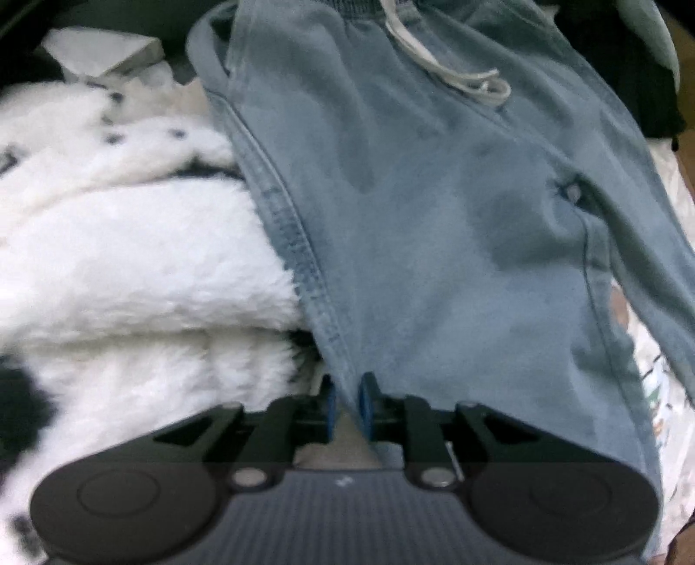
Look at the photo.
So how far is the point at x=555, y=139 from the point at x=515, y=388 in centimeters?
24.6
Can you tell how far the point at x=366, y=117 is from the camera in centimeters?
21.3
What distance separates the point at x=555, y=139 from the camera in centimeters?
25.3
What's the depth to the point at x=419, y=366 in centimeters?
19.1
